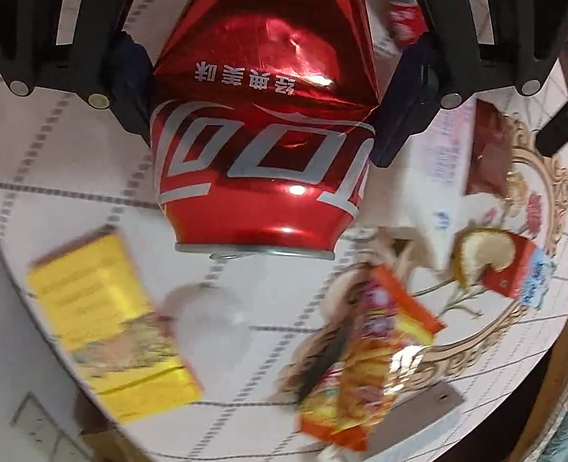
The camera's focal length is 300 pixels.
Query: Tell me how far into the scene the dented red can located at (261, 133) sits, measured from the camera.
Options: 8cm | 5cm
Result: 8cm
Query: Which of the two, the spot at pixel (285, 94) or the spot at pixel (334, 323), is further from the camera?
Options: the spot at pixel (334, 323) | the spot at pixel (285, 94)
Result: the spot at pixel (334, 323)
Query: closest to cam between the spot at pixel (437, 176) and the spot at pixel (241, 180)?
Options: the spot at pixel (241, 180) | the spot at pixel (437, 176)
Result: the spot at pixel (241, 180)
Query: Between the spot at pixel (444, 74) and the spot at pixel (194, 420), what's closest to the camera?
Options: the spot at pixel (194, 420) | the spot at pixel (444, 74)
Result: the spot at pixel (444, 74)
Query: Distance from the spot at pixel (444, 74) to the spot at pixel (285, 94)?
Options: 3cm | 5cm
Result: 5cm
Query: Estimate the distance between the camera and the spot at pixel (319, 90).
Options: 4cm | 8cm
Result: 8cm
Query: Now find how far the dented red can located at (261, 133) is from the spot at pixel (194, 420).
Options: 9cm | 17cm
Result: 17cm
